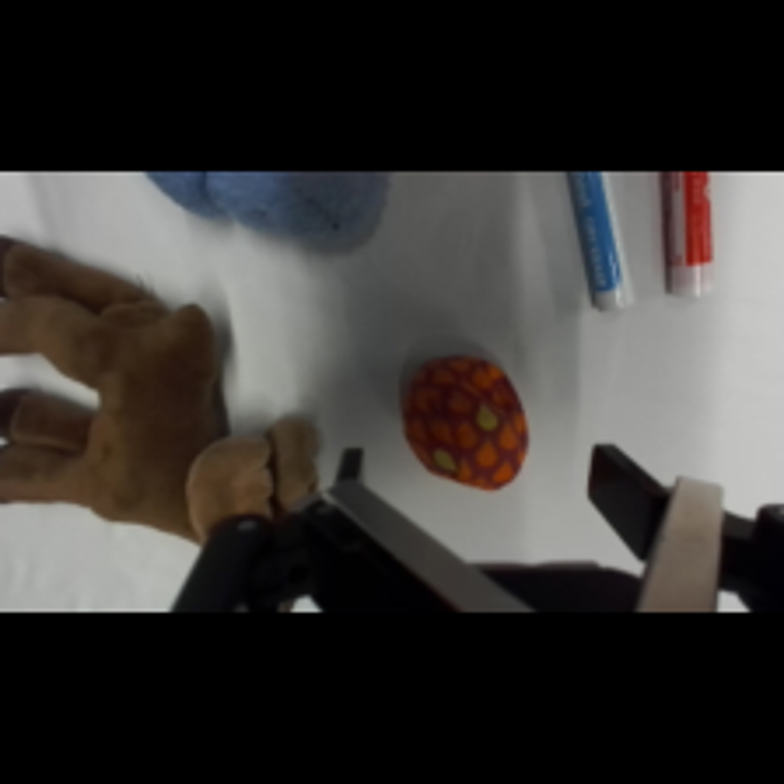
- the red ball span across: 62 millimetres
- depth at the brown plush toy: 189 millimetres
